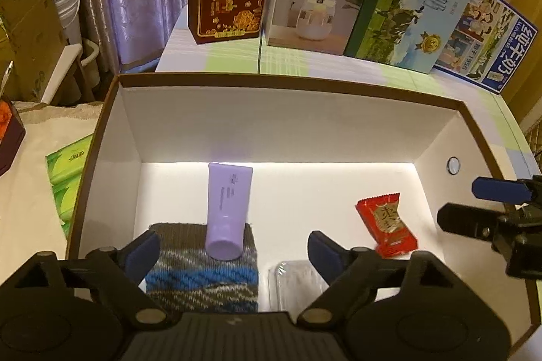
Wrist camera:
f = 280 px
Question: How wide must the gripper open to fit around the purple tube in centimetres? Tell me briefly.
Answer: Edge to edge, the purple tube spans 3.2 cm.

